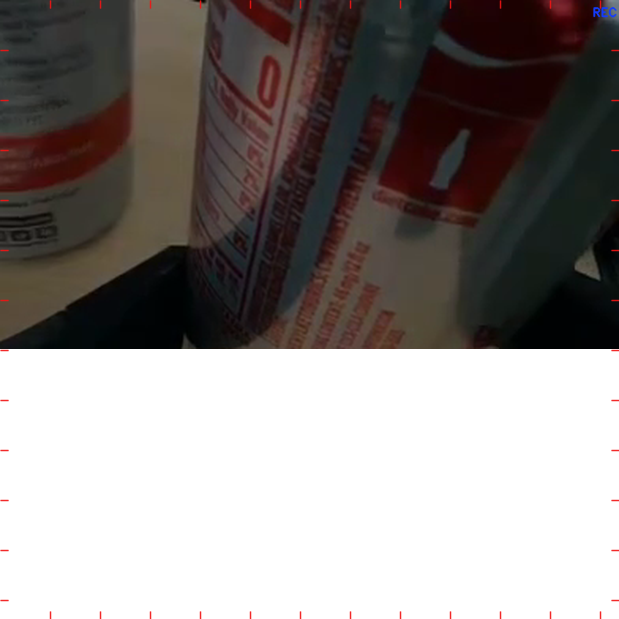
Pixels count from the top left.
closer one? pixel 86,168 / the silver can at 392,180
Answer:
The silver can at 392,180
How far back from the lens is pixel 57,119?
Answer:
106 millimetres
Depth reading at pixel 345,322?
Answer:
77 millimetres
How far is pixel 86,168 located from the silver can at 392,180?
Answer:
87 millimetres
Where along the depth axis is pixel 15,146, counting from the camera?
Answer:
105 millimetres
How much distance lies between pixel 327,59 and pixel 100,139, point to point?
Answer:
82 millimetres
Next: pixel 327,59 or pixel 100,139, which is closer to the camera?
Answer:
Pixel 327,59
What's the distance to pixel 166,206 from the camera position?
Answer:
163 millimetres
